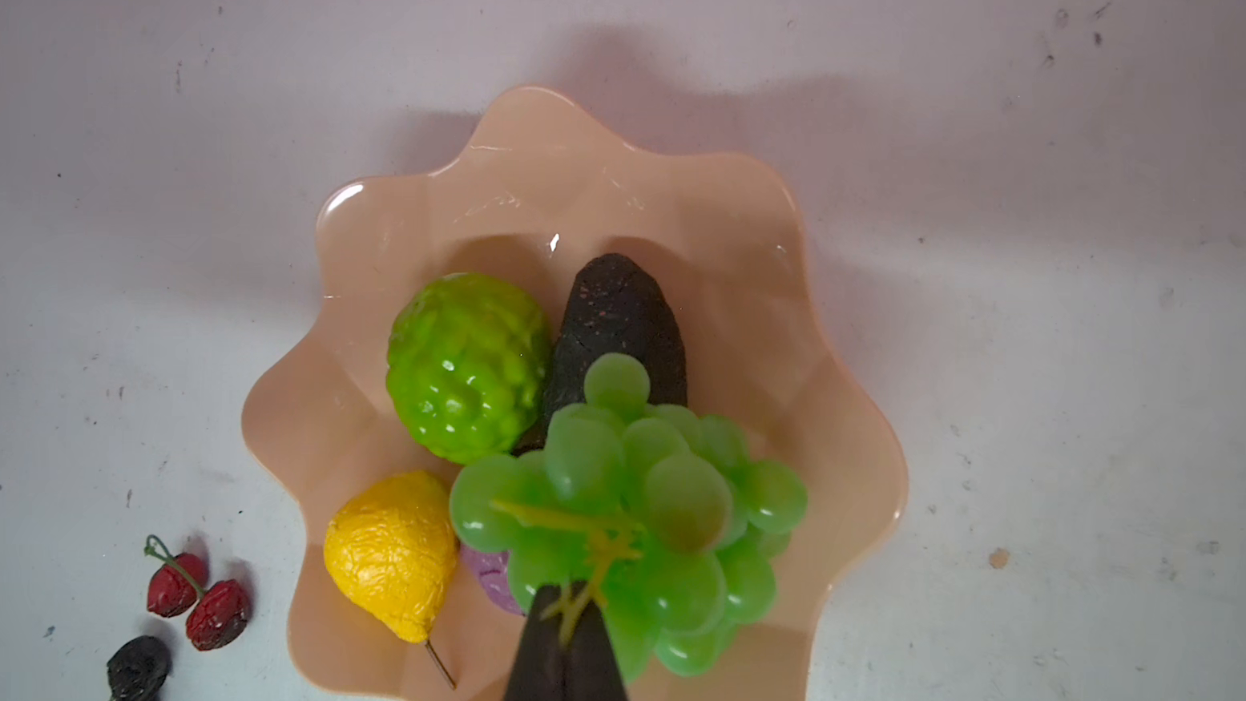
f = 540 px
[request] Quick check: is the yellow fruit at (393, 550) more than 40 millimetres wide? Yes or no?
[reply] yes
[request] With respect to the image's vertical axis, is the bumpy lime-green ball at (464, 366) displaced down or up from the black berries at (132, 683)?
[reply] up
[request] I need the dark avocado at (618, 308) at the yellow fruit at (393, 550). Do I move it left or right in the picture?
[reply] left
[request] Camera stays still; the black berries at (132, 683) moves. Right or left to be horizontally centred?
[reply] right
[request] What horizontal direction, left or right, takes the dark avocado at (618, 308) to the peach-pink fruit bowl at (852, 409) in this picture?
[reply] right
